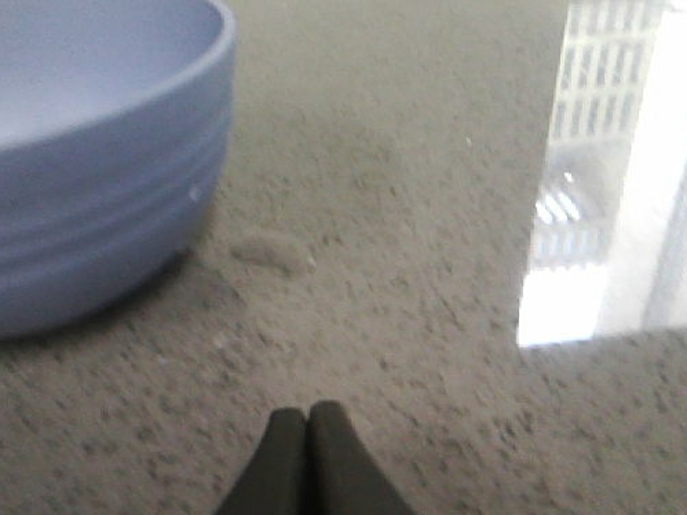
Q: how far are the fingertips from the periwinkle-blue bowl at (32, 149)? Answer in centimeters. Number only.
8.2
